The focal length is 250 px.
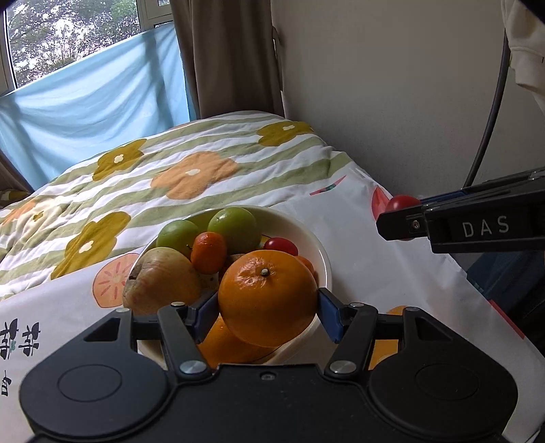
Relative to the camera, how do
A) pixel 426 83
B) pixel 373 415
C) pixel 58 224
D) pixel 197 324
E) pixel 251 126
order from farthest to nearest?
pixel 251 126 → pixel 58 224 → pixel 426 83 → pixel 197 324 → pixel 373 415

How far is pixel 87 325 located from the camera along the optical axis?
0.225m

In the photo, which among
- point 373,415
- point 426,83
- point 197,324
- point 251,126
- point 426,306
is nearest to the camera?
point 373,415

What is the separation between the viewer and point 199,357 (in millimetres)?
66

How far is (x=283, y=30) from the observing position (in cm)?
97.9

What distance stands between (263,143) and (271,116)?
1.136 ft

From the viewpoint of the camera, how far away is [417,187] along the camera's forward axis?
728mm

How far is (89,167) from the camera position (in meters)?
0.947

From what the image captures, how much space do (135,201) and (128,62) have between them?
0.986m

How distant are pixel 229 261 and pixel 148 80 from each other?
4.735ft

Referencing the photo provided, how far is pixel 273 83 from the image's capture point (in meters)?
1.229

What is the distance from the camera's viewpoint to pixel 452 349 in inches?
2.32

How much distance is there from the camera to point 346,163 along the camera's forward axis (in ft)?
2.259

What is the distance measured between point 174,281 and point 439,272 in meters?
0.235

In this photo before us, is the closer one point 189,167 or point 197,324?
point 197,324

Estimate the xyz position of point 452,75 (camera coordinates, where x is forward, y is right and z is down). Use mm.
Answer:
(424, 477, -417)

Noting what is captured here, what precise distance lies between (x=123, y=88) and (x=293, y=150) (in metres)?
1.104

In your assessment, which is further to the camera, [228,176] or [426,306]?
[228,176]

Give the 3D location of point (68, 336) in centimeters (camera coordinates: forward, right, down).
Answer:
(21.4, -23.5, 11.8)

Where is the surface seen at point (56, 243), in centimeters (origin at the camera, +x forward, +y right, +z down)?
(63.0, -70.8, 2.3)

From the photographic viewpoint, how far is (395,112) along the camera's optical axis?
0.680m

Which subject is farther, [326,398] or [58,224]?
[58,224]

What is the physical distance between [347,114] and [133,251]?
92.7 centimetres
